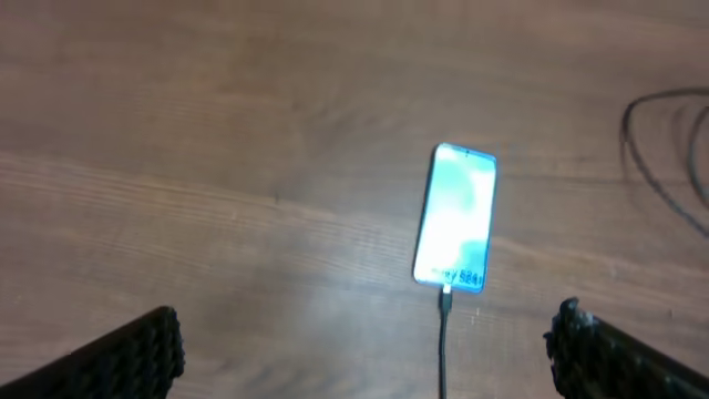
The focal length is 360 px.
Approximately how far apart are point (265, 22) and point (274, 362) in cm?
39.2

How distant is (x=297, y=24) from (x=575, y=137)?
378 millimetres

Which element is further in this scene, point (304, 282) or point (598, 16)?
point (598, 16)

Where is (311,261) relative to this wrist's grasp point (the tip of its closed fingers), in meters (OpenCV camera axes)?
(-0.044, 0.029, 0.275)

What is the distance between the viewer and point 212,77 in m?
0.417

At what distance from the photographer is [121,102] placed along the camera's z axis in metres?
0.396

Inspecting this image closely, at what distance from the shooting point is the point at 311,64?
1.432ft

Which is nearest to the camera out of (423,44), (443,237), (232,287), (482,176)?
(232,287)

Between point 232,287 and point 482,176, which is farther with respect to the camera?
point 482,176

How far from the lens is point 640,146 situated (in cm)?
45.8

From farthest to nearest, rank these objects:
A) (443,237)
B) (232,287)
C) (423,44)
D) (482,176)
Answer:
(423,44)
(482,176)
(443,237)
(232,287)

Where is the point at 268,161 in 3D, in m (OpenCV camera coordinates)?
(-0.095, -0.043, 0.395)

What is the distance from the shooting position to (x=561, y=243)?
0.407 m

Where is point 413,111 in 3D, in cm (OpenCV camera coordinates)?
(7.0, -10.7, 43.4)

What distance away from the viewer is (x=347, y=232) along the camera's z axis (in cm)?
38.3

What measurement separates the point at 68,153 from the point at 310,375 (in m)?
0.338

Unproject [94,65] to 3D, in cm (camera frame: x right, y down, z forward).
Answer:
(-29.7, -15.2, 40.5)

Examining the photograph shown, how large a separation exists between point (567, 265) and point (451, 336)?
15.9cm

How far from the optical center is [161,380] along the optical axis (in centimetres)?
8.5

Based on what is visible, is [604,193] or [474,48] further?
[474,48]

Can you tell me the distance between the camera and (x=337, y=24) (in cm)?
45.8

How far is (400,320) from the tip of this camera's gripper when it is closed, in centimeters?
28.6

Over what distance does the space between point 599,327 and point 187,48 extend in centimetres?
47.6

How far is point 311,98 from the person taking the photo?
0.424 meters

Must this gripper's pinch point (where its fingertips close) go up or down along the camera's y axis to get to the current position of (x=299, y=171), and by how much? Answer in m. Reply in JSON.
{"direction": "up", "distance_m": 0.065}

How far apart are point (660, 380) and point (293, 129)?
0.385m

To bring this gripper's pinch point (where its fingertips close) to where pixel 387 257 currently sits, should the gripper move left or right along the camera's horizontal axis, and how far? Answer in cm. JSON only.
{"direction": "right", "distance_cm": 3.4}
